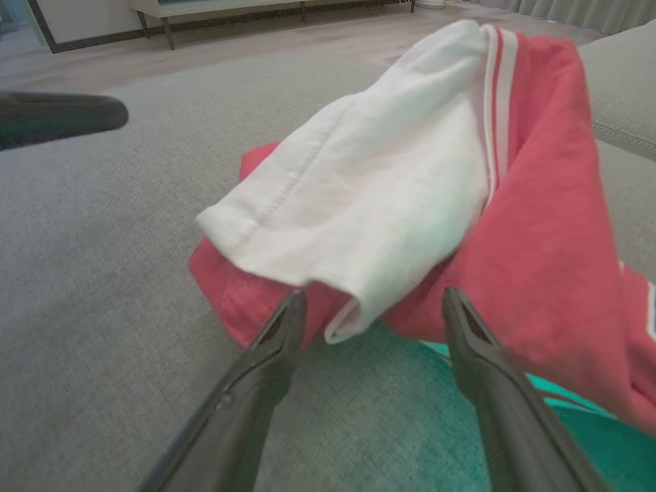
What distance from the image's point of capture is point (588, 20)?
8.529 ft

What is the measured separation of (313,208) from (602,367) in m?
0.10

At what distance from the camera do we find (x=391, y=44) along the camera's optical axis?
6.489ft

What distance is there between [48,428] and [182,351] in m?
0.06

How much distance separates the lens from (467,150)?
125 millimetres

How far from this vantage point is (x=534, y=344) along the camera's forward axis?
85 mm

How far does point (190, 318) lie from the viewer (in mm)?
156

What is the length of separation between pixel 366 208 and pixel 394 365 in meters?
0.06

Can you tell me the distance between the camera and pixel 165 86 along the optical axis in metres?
0.38

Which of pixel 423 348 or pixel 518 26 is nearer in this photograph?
pixel 423 348

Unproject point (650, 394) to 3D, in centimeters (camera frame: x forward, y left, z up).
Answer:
(7.1, -8.0, -3.7)

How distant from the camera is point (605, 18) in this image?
249.9 cm

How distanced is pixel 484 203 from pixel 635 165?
8.45 inches

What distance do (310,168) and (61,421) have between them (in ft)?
0.46

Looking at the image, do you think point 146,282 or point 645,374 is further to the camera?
point 146,282

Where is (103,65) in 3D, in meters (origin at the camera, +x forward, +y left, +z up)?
(1.674, 1.004, 0.811)

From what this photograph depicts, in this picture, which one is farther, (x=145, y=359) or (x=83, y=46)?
(x=83, y=46)

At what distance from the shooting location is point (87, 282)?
0.18 meters

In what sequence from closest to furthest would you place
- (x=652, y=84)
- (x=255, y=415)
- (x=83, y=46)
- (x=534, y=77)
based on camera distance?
(x=255, y=415) → (x=534, y=77) → (x=652, y=84) → (x=83, y=46)

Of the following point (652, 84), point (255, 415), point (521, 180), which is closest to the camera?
point (255, 415)

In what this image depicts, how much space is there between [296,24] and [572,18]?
2.32 metres

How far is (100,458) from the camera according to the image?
0.12 meters

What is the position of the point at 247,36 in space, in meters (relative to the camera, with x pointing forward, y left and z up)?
(2.060, 0.452, 1.187)
